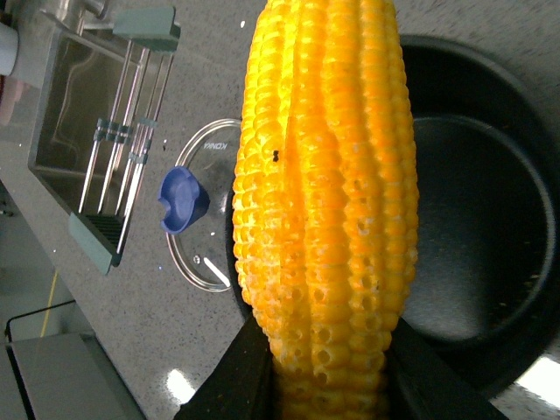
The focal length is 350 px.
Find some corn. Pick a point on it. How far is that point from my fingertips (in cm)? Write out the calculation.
Where the fingertips would meet: at (307, 292), depth ≈ 10.0 cm
Corn: at (324, 201), depth ≈ 7.0 cm
Ahead = object depth − fingertip depth = 7.0 − 10.0 = -3.0 cm
Right of the fingertips ≈ 0.1 cm
Down from the fingertips ≈ -2.5 cm
Straight-line distance = √(ahead² + right² + down²) = √((-3.0)² + 0.1² + (-2.5)²) = 3.9 cm
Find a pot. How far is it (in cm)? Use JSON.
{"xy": [481, 246], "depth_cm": 19.7}
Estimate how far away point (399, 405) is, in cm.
6.8
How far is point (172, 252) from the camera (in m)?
0.395
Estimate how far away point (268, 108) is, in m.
0.080
